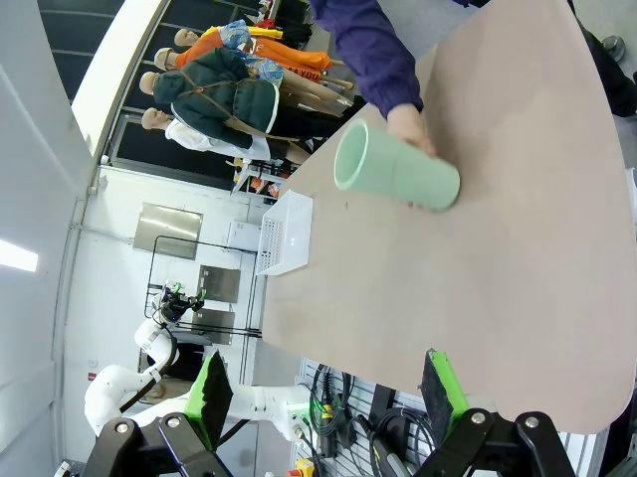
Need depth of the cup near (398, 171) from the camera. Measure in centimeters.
42.2 centimeters from the camera.

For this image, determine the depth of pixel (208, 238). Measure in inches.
Around 171.7 inches.

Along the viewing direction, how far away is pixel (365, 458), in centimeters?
Around 78.6 centimeters.

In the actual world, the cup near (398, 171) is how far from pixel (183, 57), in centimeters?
About 224.5 centimeters, straight-line.

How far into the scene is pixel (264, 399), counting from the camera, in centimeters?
The depth is 103.4 centimeters.

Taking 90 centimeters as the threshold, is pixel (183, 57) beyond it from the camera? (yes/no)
yes

